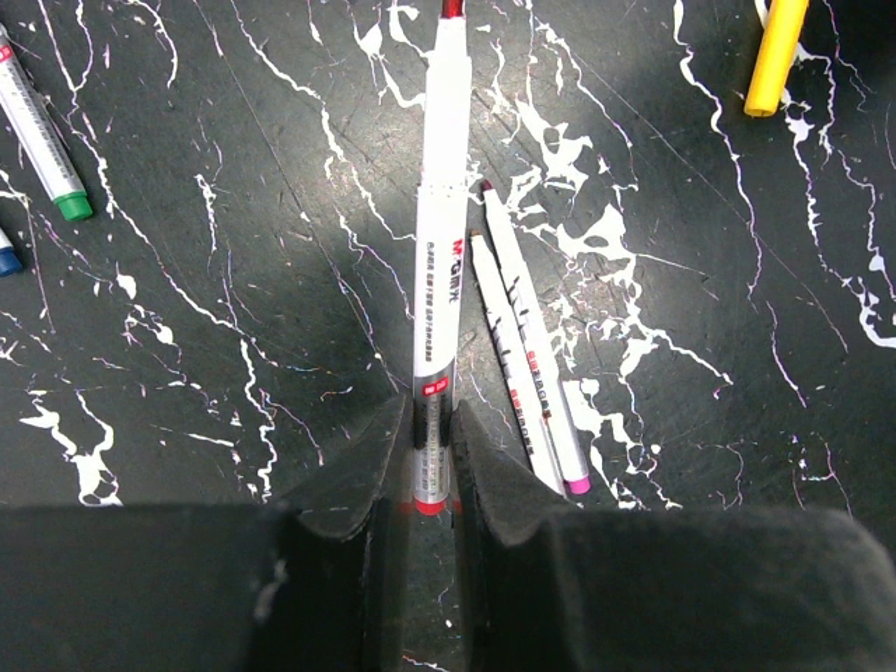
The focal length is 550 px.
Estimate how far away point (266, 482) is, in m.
0.221
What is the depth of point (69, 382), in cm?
20.4
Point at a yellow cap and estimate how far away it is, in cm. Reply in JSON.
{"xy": [781, 48], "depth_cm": 20.0}
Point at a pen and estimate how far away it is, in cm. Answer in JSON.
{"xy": [514, 272], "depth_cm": 20.7}
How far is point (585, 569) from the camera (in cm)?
3.2
